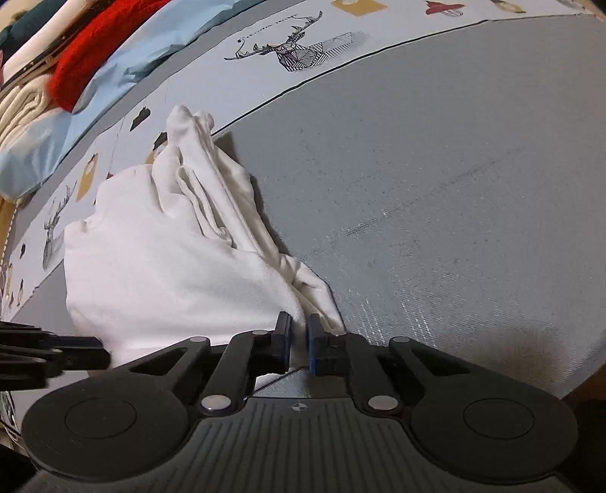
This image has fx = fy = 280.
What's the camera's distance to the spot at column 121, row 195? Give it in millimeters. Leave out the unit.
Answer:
212
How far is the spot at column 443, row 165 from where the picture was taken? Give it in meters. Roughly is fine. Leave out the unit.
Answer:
0.20
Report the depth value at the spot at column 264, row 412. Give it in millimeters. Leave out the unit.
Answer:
57
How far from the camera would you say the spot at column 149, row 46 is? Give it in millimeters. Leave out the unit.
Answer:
530
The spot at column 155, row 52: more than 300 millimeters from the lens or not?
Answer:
yes
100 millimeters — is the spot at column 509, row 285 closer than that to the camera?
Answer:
no
